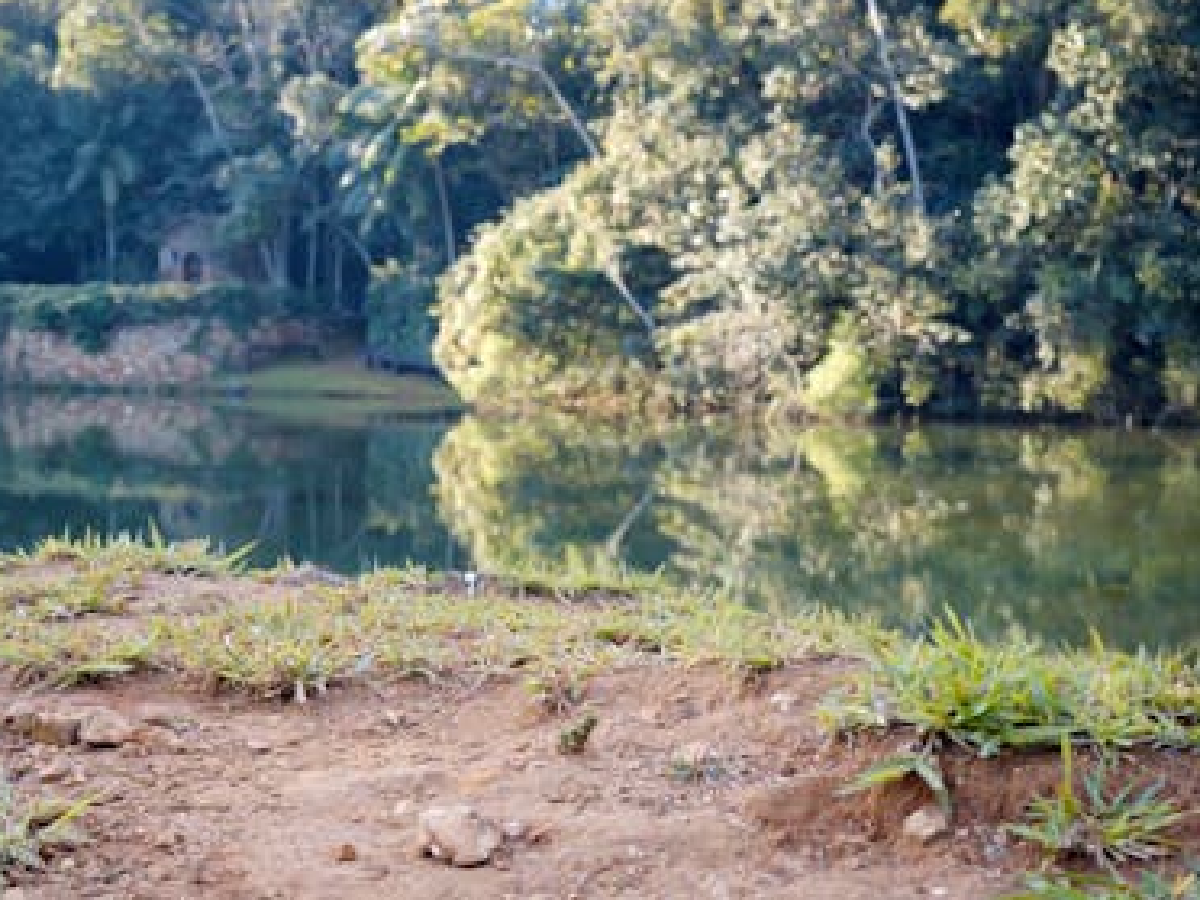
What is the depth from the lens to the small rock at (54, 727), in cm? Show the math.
Edge pixels: (28, 725), (79, 732)
Physical size parallel to the image plane ≈ 11.5 cm
Apparent size = √((79 - 28)² + (732 - 725)²) = 51 px
Focal length ≈ 1570 px
Depth = focal length × physical size / apparent size = 1570 × 11.5 / 51 = 354.0 cm
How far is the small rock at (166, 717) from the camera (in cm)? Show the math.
Edge pixels: (137, 710), (195, 724)
Physical size parallel to the image plane ≈ 13.9 cm
Apparent size = √((195 - 137)² + (724 - 710)²) = 60 px
Depth = focal length × physical size / apparent size = 1570 × 13.9 / 60 = 363.7 cm
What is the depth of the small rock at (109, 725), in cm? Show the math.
Edge pixels: (77, 731), (135, 730)
Physical size parallel to the image plane ≈ 12.9 cm
Apparent size = √((135 - 77)² + (731 - 730)²) = 58 px
Depth = focal length × physical size / apparent size = 1570 × 12.9 / 58 = 349.2 cm
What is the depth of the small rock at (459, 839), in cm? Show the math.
Edge pixels: (416, 835), (502, 835)
Physical size parallel to the image plane ≈ 15.5 cm
Apparent size = 502 - 416 = 86 px
Depth = focal length × physical size / apparent size = 1570 × 15.5 / 86 = 283.0 cm
